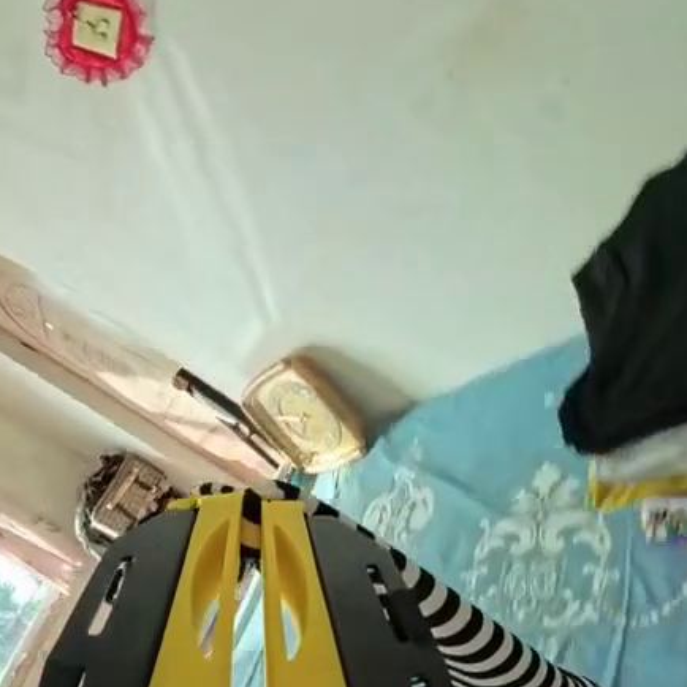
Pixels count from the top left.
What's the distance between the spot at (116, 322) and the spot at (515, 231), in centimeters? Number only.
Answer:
157
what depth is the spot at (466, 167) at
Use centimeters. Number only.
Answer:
90
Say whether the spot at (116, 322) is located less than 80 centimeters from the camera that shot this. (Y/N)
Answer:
N
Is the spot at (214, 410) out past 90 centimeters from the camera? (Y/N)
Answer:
Y
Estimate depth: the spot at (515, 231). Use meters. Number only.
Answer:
0.95
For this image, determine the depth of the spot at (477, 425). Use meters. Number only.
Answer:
1.09
